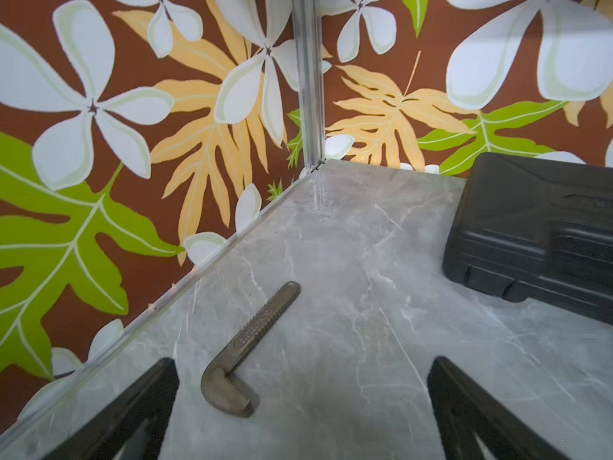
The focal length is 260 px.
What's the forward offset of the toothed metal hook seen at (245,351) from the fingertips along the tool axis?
9.1 cm

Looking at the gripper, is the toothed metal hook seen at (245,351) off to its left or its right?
Left

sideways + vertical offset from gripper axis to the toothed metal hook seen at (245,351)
Left 4.8 cm, down 10.1 cm

